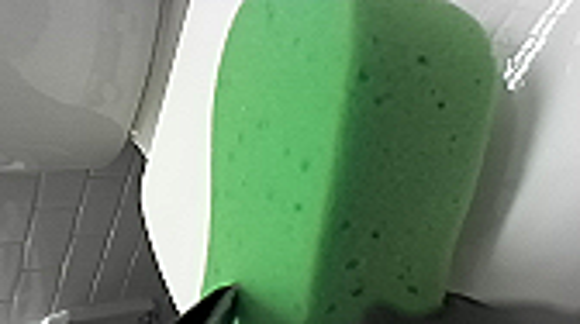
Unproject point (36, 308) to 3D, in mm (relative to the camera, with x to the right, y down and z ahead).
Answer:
(-582, 341, 708)

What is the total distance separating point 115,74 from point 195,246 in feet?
0.855

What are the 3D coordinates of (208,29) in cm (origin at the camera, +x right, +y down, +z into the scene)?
(-6.6, -12.2, 27.0)

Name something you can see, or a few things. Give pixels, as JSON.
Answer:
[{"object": "sponge", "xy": [346, 156]}]

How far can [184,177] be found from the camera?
0.935 feet

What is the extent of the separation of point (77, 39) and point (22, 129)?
0.127m

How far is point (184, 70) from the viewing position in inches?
11.60

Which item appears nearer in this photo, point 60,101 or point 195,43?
point 195,43

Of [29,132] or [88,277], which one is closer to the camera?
[29,132]

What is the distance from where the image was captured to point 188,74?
0.289 meters

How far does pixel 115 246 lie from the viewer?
29.94 inches

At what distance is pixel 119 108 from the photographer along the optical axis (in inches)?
16.17

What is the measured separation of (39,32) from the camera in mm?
318

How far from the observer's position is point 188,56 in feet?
0.954

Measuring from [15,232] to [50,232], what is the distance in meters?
0.057

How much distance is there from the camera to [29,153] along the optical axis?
38.3cm

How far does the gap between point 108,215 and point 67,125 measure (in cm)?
38.7

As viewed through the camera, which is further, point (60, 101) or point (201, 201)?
point (60, 101)
